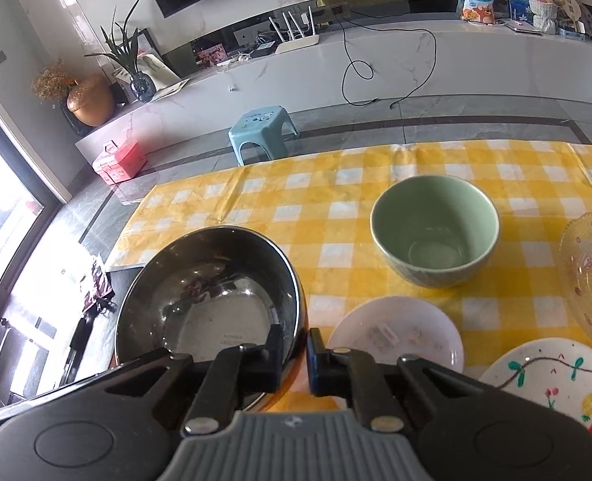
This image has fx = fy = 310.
1. what is distance of the spot at pixel x=60, y=206 to the camera
In m, please.
about 1.862 metres
2. What distance separates the spot at pixel x=191, y=190 from the camera, in m?
about 0.440 metres
3. Guess how far the spot at pixel x=52, y=189 is from the lens. In m, please.
about 1.745 metres
4. Is the spot at pixel x=384, y=330 farther from the camera than the spot at pixel x=352, y=67, or is it the other way around?
the spot at pixel x=352, y=67
5. If you stretched a string from the spot at pixel x=60, y=206 straight to the spot at pixel x=191, y=190, how long would it be, in m?
about 2.149 metres
